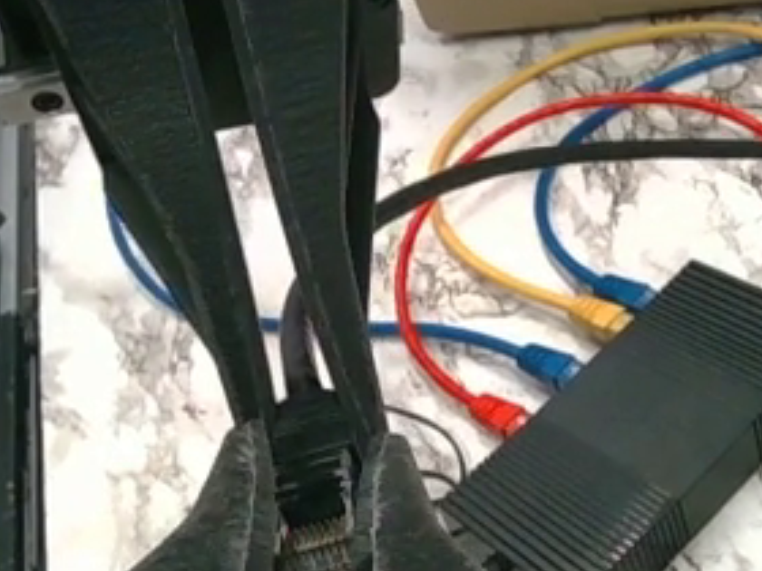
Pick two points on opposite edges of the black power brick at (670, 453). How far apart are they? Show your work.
Physical span ~ 6.8 cm
Edge pixels: (584, 367), (720, 504)
Span in pixels = sqrt((720 - 584)**2 + (504 - 367)**2) = 193 px
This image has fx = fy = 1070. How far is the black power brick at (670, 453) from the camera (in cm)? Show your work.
Depth = focal length * physical span / span in pixels = 1070 * 6.8 / 193 = 37.7 cm
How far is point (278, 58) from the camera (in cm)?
15.0
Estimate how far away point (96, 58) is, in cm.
14.6
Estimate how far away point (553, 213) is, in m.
0.498
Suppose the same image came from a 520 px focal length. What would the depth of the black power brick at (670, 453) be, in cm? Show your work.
Depth = focal length * physical span / span in pixels = 520 * 6.8 / 193 = 18.3 cm
